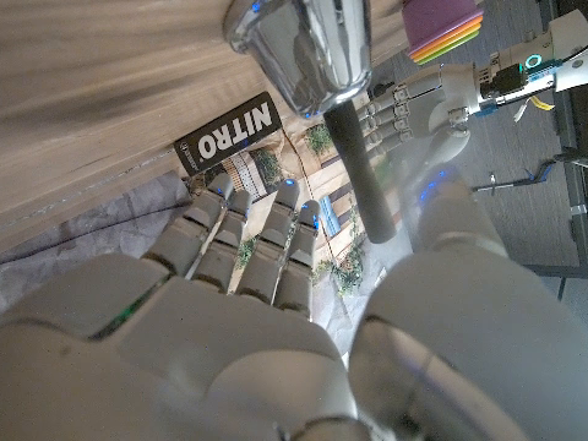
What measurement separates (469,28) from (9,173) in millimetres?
359

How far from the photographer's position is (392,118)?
1.525ft

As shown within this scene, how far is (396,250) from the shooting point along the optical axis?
118.0 cm

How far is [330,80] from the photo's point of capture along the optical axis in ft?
0.407

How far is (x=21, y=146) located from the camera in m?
0.125

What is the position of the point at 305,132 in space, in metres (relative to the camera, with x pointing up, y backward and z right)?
(0.259, -0.889, 0.034)

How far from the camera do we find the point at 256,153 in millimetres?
765

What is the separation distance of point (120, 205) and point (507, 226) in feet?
7.724

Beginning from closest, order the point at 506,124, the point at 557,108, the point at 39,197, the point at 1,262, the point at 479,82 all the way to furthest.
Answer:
the point at 39,197, the point at 479,82, the point at 1,262, the point at 557,108, the point at 506,124

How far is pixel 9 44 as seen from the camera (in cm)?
7.0

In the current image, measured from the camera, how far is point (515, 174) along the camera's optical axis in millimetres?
1856

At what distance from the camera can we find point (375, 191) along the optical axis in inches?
5.82

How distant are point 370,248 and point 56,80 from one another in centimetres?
104.3

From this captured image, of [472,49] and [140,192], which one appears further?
[472,49]

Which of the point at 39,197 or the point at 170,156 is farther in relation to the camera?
the point at 170,156

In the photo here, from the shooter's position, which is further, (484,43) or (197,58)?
(484,43)

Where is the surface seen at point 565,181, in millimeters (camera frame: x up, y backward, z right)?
(200, -1701, 1542)

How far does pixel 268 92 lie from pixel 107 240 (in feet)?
1.468

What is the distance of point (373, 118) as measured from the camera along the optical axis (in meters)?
0.474

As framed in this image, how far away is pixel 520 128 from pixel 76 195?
85.85 inches

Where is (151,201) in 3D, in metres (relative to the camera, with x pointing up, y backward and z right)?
(0.040, -0.596, -0.326)

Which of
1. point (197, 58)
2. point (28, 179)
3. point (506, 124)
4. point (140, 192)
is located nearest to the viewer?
point (197, 58)

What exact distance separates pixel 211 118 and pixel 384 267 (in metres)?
0.956
